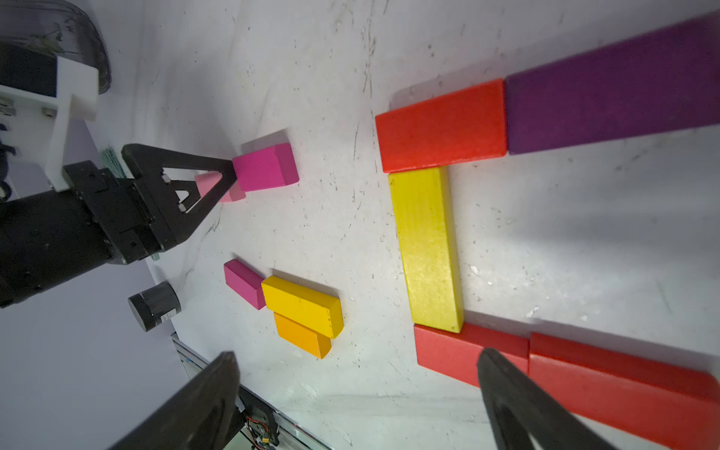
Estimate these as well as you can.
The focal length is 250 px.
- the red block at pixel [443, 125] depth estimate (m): 0.115
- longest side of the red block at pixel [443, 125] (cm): 5.8
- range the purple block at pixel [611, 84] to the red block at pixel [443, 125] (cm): 5.5
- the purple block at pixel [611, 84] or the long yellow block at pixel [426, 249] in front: purple block
